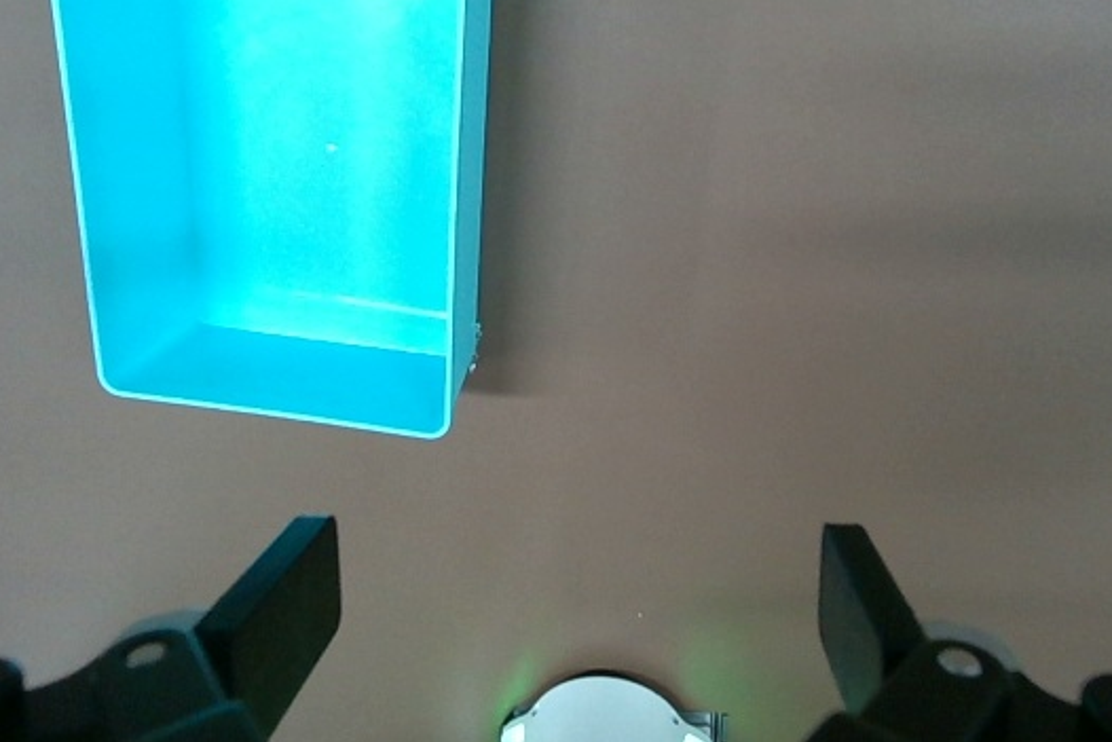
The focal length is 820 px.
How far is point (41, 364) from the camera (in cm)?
66.1
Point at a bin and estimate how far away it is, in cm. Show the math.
Position in the image: (466, 168)
Opposite edges: (71, 150), (482, 167)
Apparent size = sqrt((482 - 71)^2 + (167 - 150)^2) = 411 px
Real size ≈ 25.1 cm
Depth = focal length * real size / apparent size = 820 * 25.1 / 411 = 50.1 cm
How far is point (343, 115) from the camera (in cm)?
58.0
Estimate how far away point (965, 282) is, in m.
0.583
